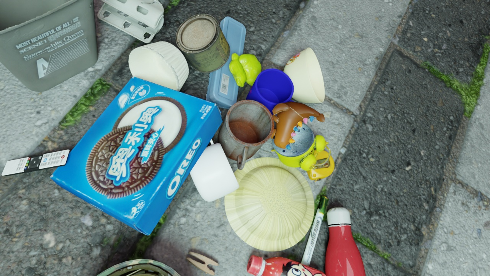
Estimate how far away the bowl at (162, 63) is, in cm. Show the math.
Edges: (128, 65), (188, 65)
Real size: about 11.5 cm
Size in pixels = 188 - 128 = 60 px
Focal length: about 350 px
Depth = focal length * real size / size in pixels = 350 * 11.5 / 60 = 67.1 cm
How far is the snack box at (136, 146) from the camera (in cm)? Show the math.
Edges: (174, 90), (98, 208)
Real size: about 24.2 cm
Size in pixels = sqrt((174 - 98)^2 + (208 - 90)^2) = 140 px
Depth = focal length * real size / size in pixels = 350 * 24.2 / 140 = 60.5 cm
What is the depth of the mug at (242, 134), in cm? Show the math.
Edges: (268, 109), (226, 156)
Real size: about 11.9 cm
Size in pixels = sqrt((268 - 226)^2 + (156 - 109)^2) = 63 px
Depth = focal length * real size / size in pixels = 350 * 11.9 / 63 = 66.1 cm
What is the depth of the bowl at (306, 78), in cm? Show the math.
Edges: (303, 49), (320, 103)
Real size: about 12.0 cm
Size in pixels = sqrt((320 - 303)^2 + (103 - 49)^2) = 57 px
Depth = focal length * real size / size in pixels = 350 * 12.0 / 57 = 73.7 cm
